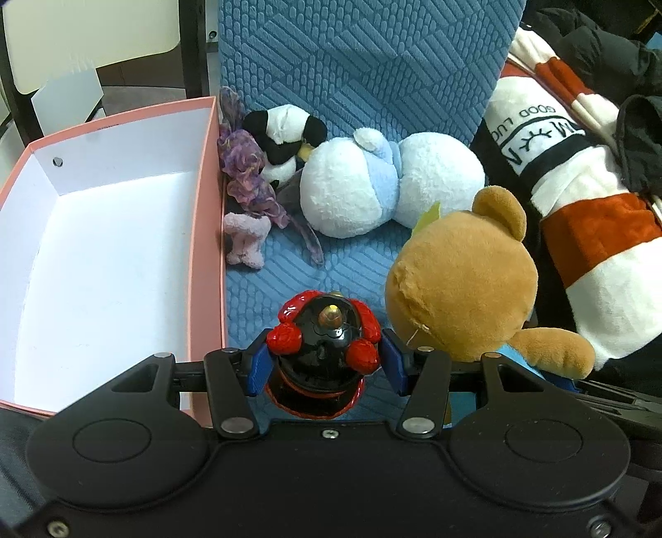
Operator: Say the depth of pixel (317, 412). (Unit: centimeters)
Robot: approximately 14 centimetres
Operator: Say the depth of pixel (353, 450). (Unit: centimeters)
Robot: approximately 6 centimetres
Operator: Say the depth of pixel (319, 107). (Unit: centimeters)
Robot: approximately 35 centimetres
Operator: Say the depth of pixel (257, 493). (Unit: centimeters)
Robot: approximately 4 centimetres
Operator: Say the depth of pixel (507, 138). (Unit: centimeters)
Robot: approximately 34 centimetres
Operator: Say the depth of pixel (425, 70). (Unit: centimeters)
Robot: approximately 30 centimetres
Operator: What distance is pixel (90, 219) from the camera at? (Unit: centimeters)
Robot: approximately 34 centimetres
